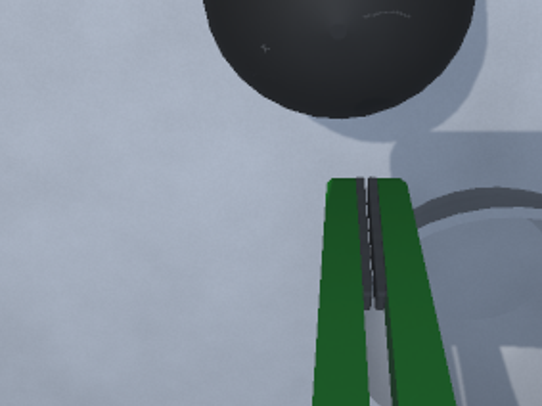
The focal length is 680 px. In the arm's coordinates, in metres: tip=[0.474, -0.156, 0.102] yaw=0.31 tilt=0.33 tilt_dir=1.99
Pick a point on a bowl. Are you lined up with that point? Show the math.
Bowl: at (529, 315)
Going straight down, the gripper lands at: (357, 60)
Gap right in the picture ≈ 0.056 m
Gap up in the picture ≈ -0.082 m
Picture right, in the arm's axes = (cos(yaw), sin(yaw)) = (cos(0.31), sin(0.31)) = (0.952, 0.305)
Picture up, in the arm's axes = (-sin(yaw), cos(yaw)) = (-0.305, 0.952)
Move = gap right * picture right + gap up * picture up = 0.056 * (0.952, 0.305) + (-0.082) * (-0.305, 0.952) = (0.078, -0.061) m
Target = tip + move = (0.474, -0.156) + (0.078, -0.061) = (0.552, -0.217) m
Length of the move = sqrt(0.078^2 + (-0.061)^2) = 0.099 m
Lined up (within 0.02 m)? 0.099 >= 0.02, so no
